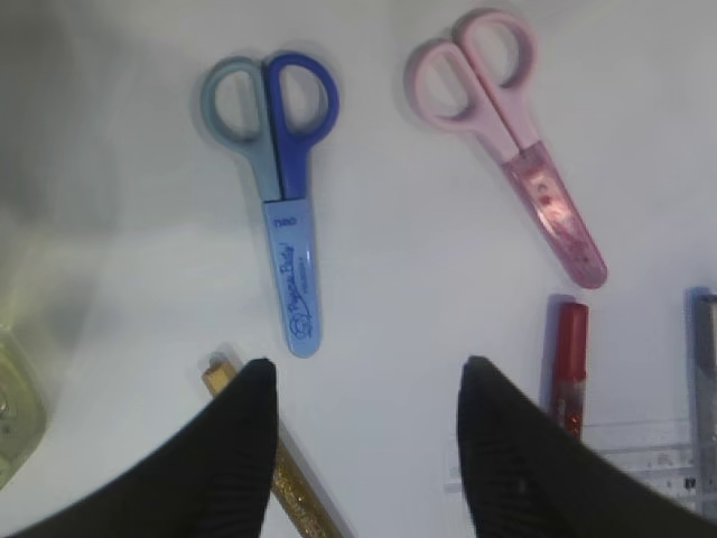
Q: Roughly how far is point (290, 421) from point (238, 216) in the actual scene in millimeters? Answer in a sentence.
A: They're about 94mm apart.
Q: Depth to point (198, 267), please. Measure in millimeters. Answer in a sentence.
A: I'd say 228mm.
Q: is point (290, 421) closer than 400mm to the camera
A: Yes.
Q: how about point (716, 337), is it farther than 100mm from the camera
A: Yes.
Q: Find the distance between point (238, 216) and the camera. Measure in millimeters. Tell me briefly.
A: Roughly 225mm from the viewpoint.
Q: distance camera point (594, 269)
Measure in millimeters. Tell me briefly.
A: About 236mm.
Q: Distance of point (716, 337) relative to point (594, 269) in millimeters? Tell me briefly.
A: Close to 64mm.
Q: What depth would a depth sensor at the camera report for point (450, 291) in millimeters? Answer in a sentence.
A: Its depth is about 238mm.
